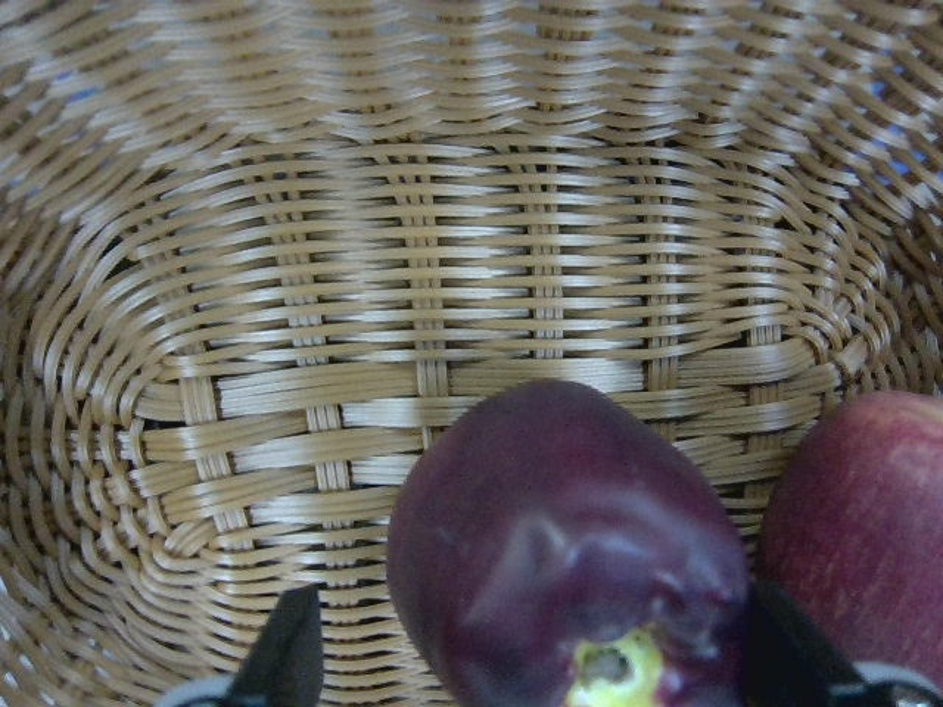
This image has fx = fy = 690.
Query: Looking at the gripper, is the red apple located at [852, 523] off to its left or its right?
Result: right
